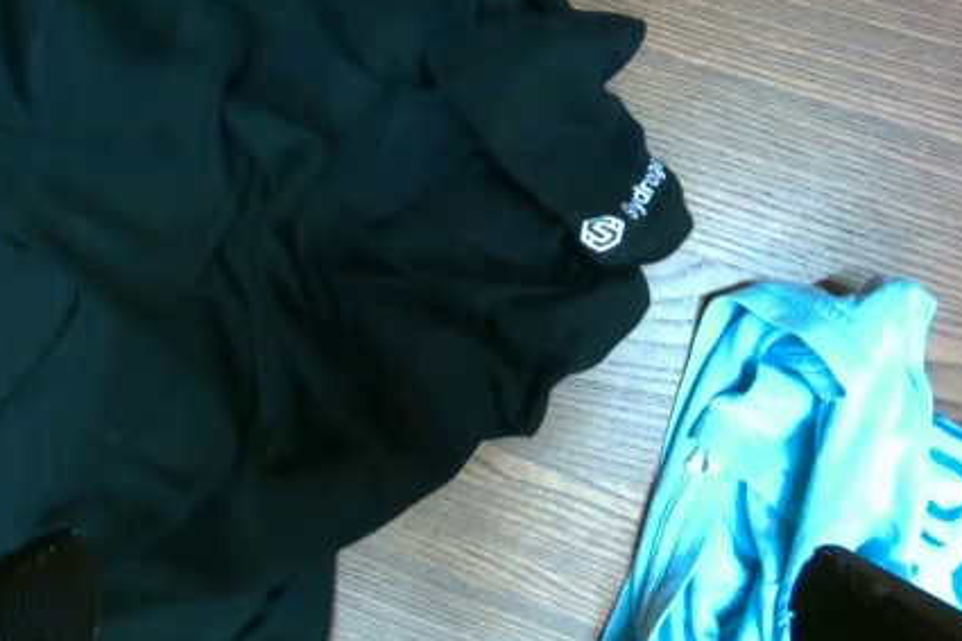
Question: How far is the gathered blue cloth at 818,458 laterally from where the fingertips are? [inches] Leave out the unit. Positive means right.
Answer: 6.4

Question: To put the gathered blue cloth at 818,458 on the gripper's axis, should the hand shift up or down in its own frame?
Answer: down

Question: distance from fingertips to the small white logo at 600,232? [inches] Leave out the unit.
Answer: 9.8

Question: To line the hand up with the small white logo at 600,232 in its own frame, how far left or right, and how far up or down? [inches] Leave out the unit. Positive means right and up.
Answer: (2.6, -1.6)

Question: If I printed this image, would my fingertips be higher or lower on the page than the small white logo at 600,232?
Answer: lower

